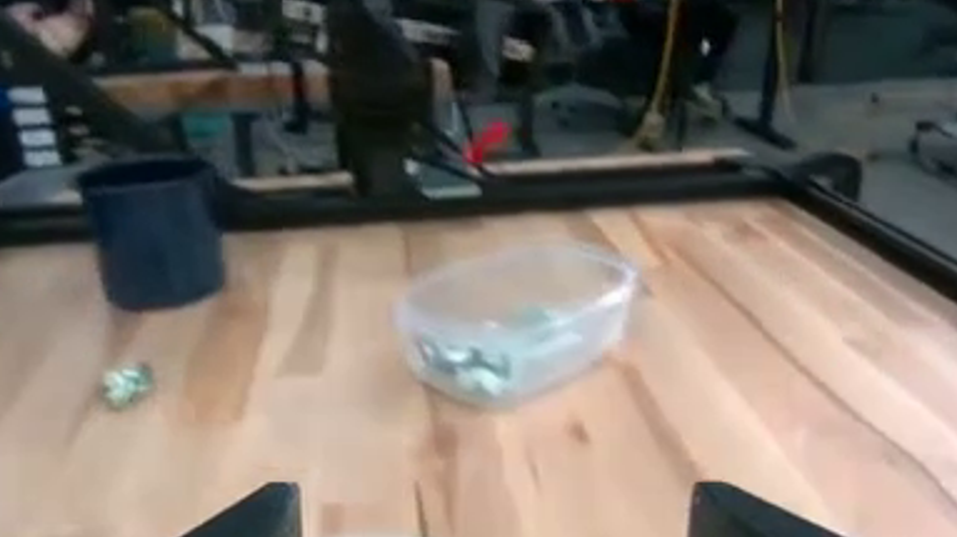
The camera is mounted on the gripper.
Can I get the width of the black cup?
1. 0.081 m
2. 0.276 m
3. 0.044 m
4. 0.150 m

1

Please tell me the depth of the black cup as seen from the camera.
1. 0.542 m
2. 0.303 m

1

